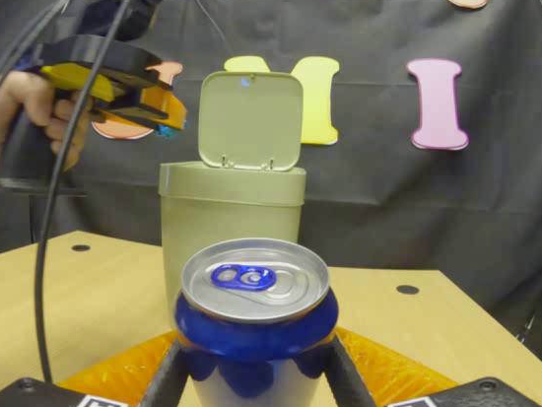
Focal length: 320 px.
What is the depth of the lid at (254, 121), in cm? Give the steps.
Actual size ~ 18.8 cm
Edges: (199, 120), (301, 122)
Apparent size = sqrt((301 - 199)**2 + (122 - 120)**2) = 102 px
Depth = focal length * actual size / apparent size = 320 * 18.8 / 102 = 59.0 cm
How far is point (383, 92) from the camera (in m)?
0.80
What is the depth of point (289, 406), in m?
0.11
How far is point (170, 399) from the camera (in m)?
0.09
